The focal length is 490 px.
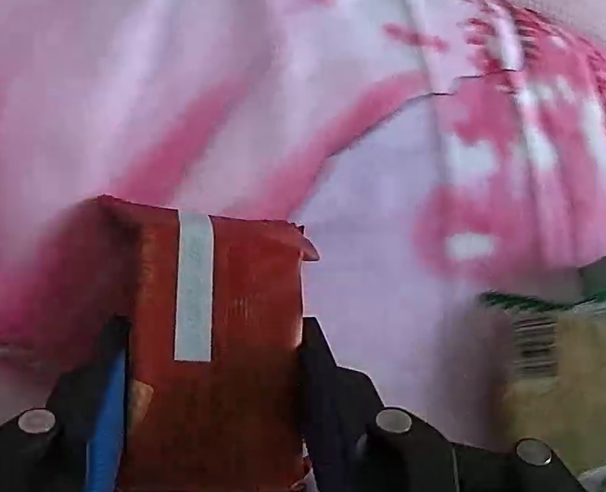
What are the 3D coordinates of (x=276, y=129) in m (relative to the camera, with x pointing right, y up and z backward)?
(-0.008, 0.038, -0.154)

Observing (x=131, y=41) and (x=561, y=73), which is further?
(x=561, y=73)

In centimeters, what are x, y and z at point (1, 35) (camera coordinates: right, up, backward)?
(-10.2, 7.3, -13.1)

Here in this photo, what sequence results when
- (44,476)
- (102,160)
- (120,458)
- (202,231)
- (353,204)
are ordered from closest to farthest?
(44,476), (120,458), (202,231), (102,160), (353,204)

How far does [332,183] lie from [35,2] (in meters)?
0.13

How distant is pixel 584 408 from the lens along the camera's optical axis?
0.12 m

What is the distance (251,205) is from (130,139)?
42 millimetres

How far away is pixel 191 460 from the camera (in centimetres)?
9.3

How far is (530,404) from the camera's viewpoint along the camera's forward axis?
0.13 m

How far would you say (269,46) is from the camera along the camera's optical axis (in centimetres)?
16.6

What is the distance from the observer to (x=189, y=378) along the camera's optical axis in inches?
3.85

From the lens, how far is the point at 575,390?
0.13m

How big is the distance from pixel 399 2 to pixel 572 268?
0.14m

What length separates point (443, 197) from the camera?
0.17 metres

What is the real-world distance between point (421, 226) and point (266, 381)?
8.2cm

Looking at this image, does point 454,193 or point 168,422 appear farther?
point 454,193

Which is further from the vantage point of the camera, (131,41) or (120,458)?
(131,41)

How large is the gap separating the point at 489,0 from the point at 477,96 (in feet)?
0.29

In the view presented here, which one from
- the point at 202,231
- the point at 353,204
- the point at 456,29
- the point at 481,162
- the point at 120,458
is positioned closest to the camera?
the point at 120,458

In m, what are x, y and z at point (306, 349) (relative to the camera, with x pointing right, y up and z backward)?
(0.001, -0.023, -0.107)

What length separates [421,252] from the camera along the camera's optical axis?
15.6cm

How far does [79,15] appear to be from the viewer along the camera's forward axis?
14.5cm

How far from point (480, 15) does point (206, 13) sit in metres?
0.15
